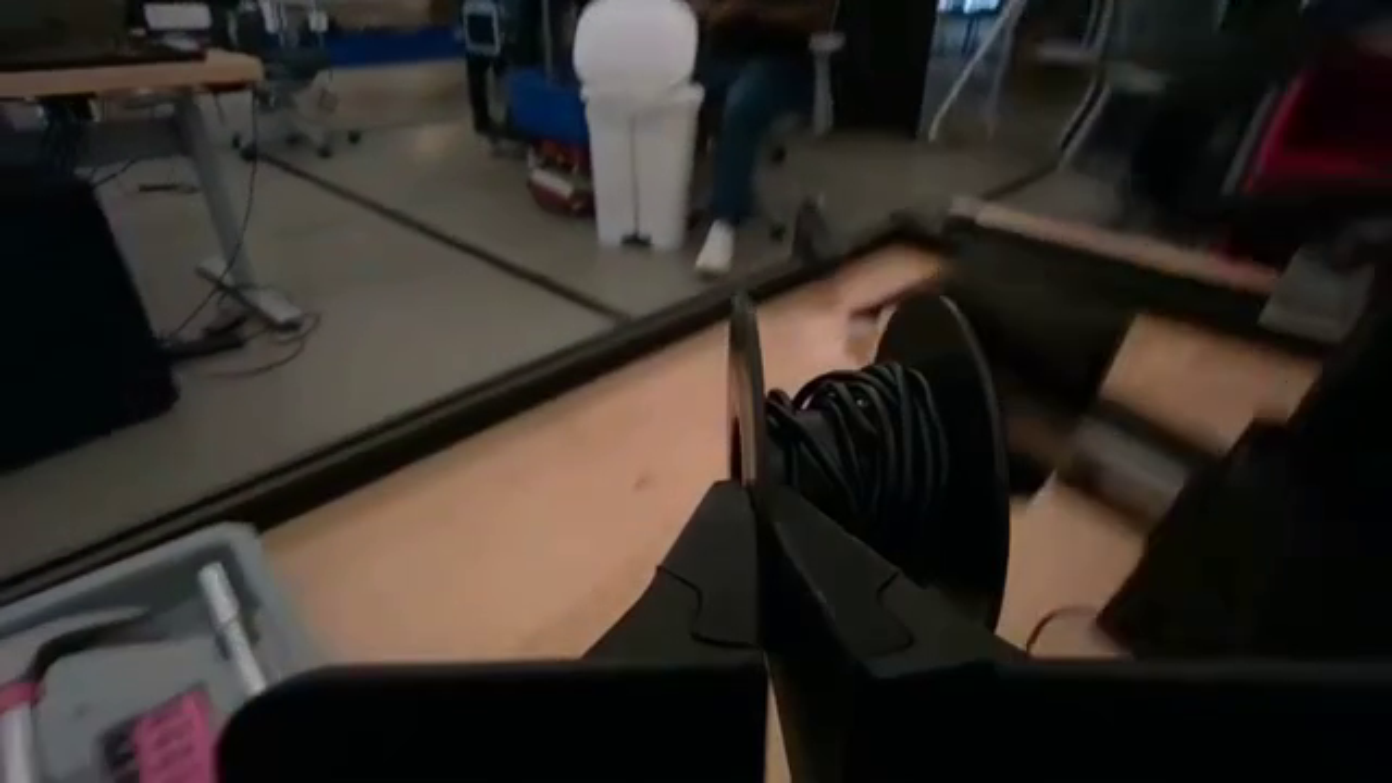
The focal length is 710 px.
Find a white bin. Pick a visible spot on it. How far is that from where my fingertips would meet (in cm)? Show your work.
Where the fingertips would meet: at (765, 520), depth ≈ 11.0 cm
White bin: at (640, 127), depth ≈ 258.0 cm
Ahead = object depth - fingertip depth = 258.0 - 11.0 = 247.0 cm
Right of the fingertips ≈ -23.0 cm
Down from the fingertips ≈ -101.1 cm
Distance = sqrt(ahead^2 + right^2 + down^2) = sqrt(247.0^2 + (-23.0)^2 + (-101.1)^2) = 267.9 cm
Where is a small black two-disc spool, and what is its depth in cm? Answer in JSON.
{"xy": [953, 555], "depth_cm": 13.1}
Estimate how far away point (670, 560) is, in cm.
7.9
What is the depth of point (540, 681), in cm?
3.5
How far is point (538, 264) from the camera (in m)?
2.680
